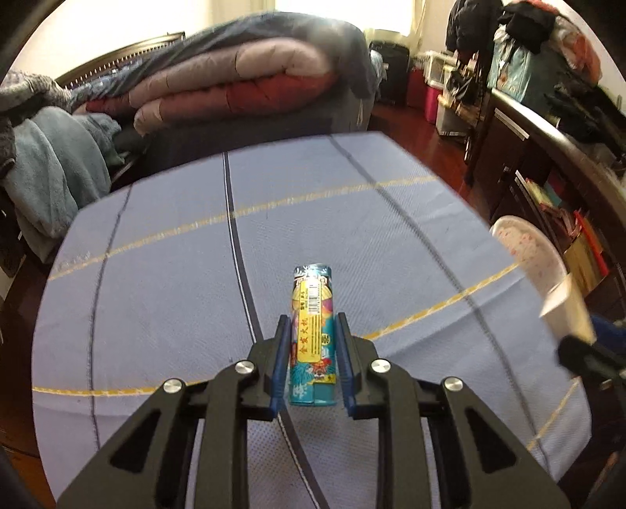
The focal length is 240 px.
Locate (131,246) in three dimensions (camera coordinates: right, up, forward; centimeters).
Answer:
(-20.2, 1.5, 21.1)

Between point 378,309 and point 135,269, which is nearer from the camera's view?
point 378,309

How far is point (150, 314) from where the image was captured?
16.3 centimetres

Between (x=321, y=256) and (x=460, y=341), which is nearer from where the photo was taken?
(x=460, y=341)

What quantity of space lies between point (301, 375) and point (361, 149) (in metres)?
0.325

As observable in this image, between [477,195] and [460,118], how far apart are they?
2.865ft

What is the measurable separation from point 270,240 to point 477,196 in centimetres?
126.6

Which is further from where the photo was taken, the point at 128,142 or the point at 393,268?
the point at 128,142

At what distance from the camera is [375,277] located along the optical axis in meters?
0.188

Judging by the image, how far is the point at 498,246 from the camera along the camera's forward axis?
0.211 metres

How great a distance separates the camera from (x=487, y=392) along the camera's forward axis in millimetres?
123

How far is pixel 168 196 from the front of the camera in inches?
10.41

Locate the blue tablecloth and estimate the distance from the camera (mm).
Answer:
[176, 274], 189 mm

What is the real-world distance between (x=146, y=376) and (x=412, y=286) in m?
0.219

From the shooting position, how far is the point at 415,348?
0.150m

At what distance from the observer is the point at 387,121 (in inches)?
69.13

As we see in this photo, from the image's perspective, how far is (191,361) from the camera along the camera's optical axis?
14.3 centimetres

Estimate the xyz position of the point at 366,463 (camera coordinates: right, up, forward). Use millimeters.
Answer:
(31, -122, 103)
